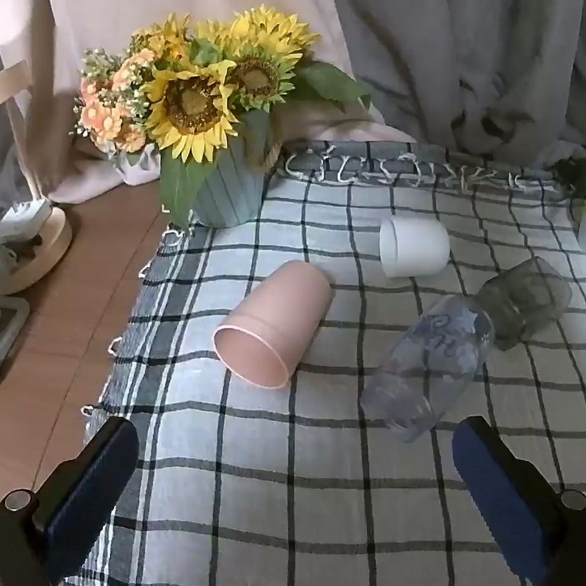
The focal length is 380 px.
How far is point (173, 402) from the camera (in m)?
0.330
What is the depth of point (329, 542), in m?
0.248
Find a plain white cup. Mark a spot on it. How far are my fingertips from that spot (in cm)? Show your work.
Where the fingertips would meet: at (294, 410), depth ≈ 13.1 cm
Plain white cup: at (412, 243), depth ≈ 37.1 cm
Forward = object depth - fingertip depth = 37.1 - 13.1 = 24.0 cm
Right of the fingertips ≈ 11.8 cm
Down from the fingertips ≈ -10.3 cm
Total distance = √(forward² + right² + down²) = √(24.0² + 11.8² + (-10.3)²) = 28.7 cm
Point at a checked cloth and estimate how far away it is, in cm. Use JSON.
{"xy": [276, 533], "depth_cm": 25.4}
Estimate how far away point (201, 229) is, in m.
0.495
